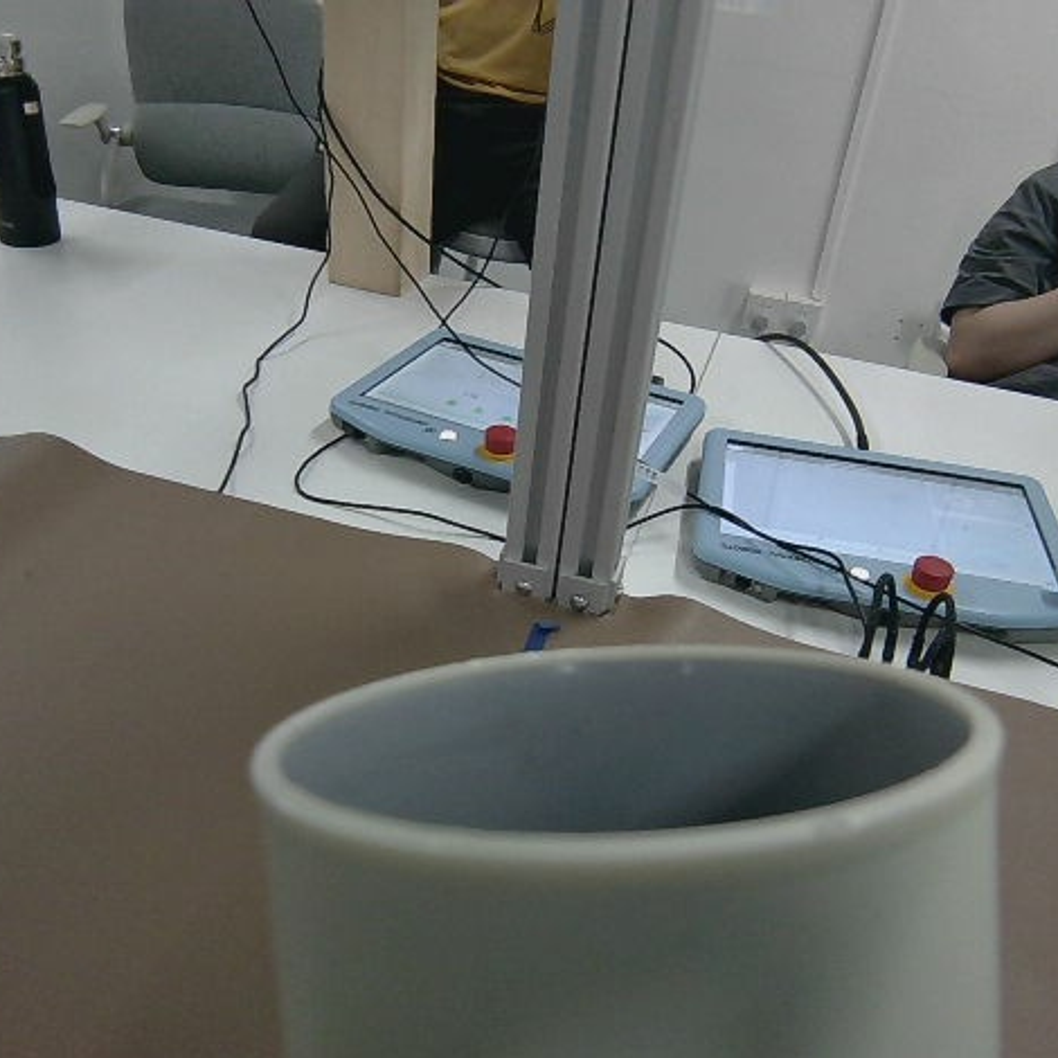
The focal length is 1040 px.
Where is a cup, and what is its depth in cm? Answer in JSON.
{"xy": [644, 861], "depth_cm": 10.4}
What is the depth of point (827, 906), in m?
0.106
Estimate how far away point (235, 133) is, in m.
2.326
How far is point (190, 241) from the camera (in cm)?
131.0
